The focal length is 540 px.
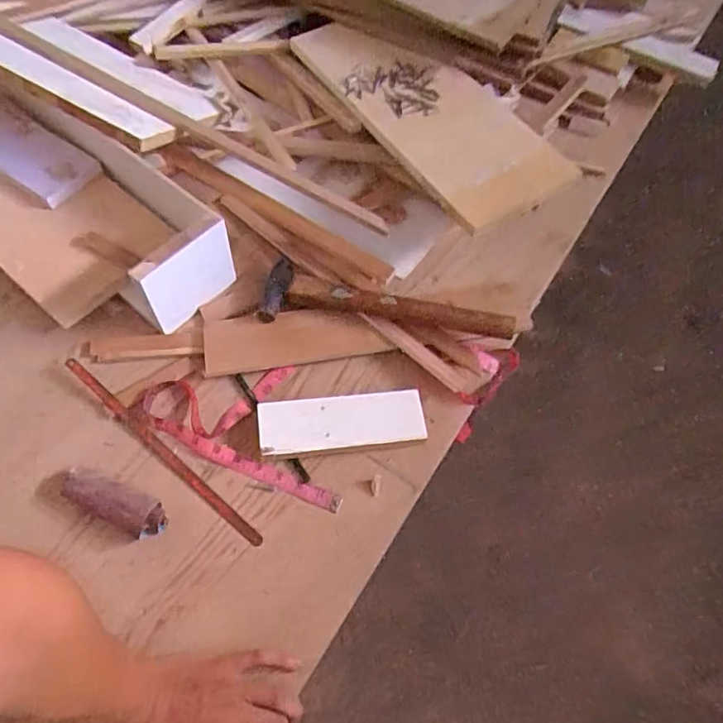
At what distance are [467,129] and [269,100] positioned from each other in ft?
1.008

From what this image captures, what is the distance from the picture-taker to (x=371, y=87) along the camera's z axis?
0.765m

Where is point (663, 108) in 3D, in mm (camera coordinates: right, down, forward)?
(501, -419, 901)

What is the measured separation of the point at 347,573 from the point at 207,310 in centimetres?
36.5

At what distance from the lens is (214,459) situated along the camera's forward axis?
609 millimetres

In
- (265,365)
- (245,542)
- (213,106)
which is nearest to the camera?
(245,542)

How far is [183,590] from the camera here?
0.543 m

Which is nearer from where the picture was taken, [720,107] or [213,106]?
[213,106]

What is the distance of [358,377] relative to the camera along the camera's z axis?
0.673 metres

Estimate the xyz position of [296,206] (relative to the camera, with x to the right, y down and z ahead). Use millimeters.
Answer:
(-85, -203, 710)

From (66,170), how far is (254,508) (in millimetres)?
516

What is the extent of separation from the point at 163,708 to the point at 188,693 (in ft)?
0.073

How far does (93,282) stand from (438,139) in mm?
482

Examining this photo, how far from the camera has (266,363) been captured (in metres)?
0.660

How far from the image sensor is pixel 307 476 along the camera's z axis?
608mm

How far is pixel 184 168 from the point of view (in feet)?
2.413

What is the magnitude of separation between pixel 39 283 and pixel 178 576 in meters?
0.403

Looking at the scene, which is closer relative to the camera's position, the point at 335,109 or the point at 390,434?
the point at 390,434

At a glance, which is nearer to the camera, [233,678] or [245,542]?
[233,678]

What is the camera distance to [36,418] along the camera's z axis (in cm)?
62.3

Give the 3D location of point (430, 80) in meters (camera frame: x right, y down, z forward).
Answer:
(0.096, -0.391, 0.757)

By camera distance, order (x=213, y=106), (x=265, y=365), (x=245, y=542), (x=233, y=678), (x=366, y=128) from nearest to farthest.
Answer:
(x=233, y=678) → (x=245, y=542) → (x=265, y=365) → (x=366, y=128) → (x=213, y=106)

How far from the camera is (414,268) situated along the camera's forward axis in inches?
28.75
